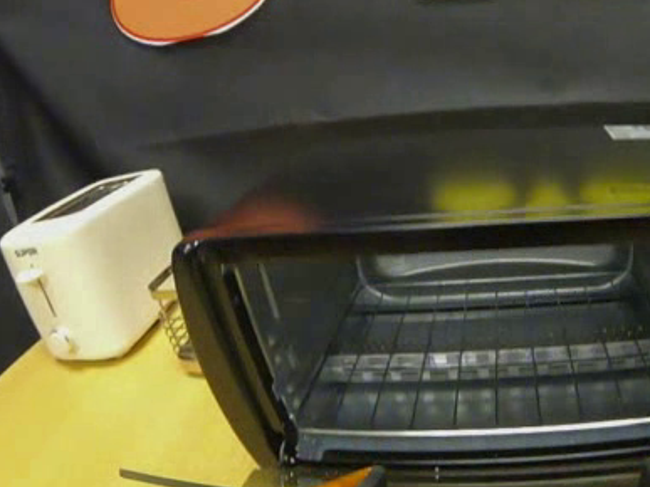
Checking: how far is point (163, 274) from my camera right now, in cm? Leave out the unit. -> 47.3
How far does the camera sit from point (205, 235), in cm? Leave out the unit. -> 25.5
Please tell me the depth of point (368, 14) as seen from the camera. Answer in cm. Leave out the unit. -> 59.9
